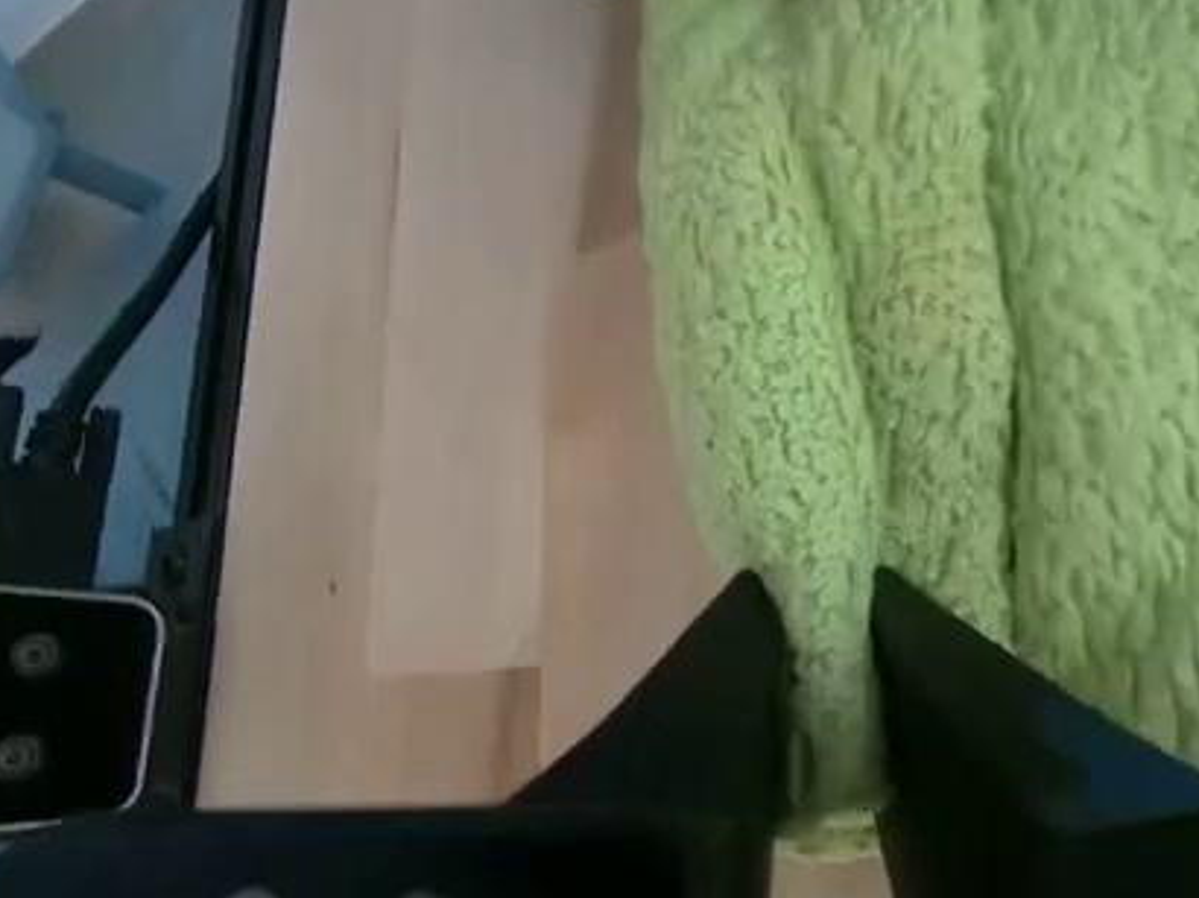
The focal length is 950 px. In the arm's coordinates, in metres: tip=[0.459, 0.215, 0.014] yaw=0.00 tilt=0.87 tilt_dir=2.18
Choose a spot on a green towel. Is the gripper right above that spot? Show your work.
Green towel: at (829, 551)
Going straight down, the gripper lands at: (869, 623)
Offset right in the image ≈ 0.007 m (measured in the arm's xy plane; from this camera angle, the point appears left of the landing spot)
Offset up in the image ≈ 0.004 m
Image right, in the arm's axes = (cos(yaw), sin(yaw)) = (cos(0.00), sin(0.00)) = (1.000, 0.000)
Image up, in the arm's axes = (-sin(yaw), cos(yaw)) = (0.000, 1.000)
Move = offset right × image right + offset up × image up = 0.007 × (1.000, 0.000) + 0.004 × (0.000, 1.000) = (0.007, 0.004) m
Target = tip + move = (0.459, 0.215) + (0.007, 0.004) = (0.466, 0.219) m
Length of the move = √(0.007² + 0.004²) = 0.008 m
Lined up (within 0.02 m)? 0.008 < 0.02, so yes
